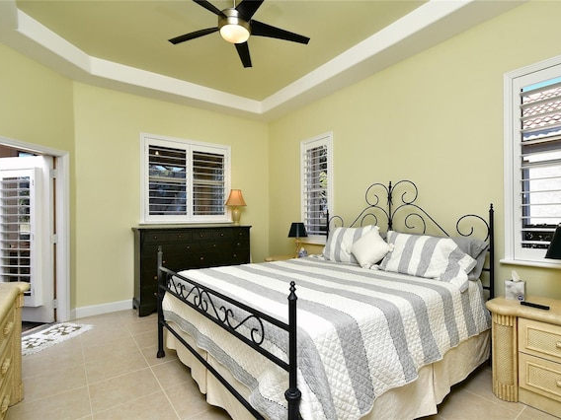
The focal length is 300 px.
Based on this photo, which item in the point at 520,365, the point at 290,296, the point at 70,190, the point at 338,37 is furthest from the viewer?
the point at 70,190

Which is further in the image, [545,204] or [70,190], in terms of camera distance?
[70,190]

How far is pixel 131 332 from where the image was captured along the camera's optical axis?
3.42 metres

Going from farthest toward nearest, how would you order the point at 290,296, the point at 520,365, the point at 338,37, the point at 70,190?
the point at 70,190 → the point at 338,37 → the point at 520,365 → the point at 290,296

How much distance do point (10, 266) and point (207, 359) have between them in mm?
3237

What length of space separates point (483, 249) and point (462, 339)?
32.8 inches

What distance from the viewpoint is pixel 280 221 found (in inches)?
205

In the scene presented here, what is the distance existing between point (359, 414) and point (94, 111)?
449 centimetres

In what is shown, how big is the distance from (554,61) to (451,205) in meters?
1.33

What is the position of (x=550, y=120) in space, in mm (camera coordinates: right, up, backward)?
(2109, 697, -2270)

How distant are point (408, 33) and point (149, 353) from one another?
3.92 meters

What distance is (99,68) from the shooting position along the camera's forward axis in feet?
12.5

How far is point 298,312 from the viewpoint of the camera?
158cm

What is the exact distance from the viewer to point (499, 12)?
2.49 metres

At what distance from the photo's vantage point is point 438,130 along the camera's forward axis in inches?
117

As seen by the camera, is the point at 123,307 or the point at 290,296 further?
the point at 123,307

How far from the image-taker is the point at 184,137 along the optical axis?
187 inches

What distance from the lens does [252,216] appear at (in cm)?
539

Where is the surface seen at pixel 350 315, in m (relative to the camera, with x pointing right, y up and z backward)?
(0.36, -0.55, -1.54)

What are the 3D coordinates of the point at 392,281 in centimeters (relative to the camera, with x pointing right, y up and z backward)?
(87, -55, -230)

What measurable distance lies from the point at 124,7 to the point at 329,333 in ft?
10.8

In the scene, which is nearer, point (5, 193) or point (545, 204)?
point (545, 204)

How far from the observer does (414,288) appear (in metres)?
2.06
